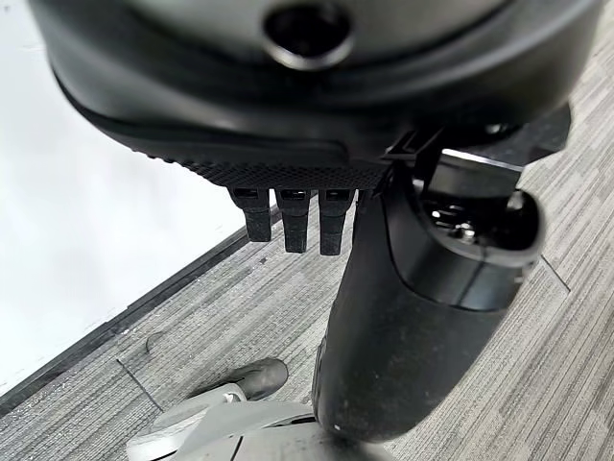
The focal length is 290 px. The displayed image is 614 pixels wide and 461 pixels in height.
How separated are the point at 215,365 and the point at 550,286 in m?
0.87

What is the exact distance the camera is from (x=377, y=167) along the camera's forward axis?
0.08 meters

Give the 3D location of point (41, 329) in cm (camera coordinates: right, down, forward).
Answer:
(-46.5, 14.8, 48.0)

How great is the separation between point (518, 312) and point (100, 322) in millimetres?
933

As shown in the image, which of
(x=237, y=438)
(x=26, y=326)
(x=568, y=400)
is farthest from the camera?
(x=568, y=400)

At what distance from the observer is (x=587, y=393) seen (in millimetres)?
751

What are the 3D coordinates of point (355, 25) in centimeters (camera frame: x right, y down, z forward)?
(0.4, -2.8, 3.9)

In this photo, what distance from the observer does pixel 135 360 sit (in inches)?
20.84

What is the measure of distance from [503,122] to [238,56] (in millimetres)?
45

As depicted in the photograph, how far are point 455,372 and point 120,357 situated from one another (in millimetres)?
631

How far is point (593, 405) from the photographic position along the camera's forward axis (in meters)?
0.74

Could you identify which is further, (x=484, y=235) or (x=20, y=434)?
(x=20, y=434)

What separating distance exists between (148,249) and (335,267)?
1.204ft

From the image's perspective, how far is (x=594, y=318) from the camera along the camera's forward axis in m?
0.82

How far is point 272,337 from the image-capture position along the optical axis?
0.59m

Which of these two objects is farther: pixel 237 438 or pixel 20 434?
pixel 20 434

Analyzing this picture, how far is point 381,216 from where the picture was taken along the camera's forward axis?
0.199 feet

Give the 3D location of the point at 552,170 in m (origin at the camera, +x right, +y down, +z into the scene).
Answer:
(0.722, -0.221, 0.932)

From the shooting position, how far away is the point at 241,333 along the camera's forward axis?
0.58 meters

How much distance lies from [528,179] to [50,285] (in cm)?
116.5

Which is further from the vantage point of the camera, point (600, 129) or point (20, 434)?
point (600, 129)

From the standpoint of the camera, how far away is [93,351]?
51.9 cm

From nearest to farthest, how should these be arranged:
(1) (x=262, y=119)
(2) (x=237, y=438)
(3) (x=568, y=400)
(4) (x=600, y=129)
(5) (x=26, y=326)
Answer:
(1) (x=262, y=119) < (2) (x=237, y=438) < (5) (x=26, y=326) < (3) (x=568, y=400) < (4) (x=600, y=129)
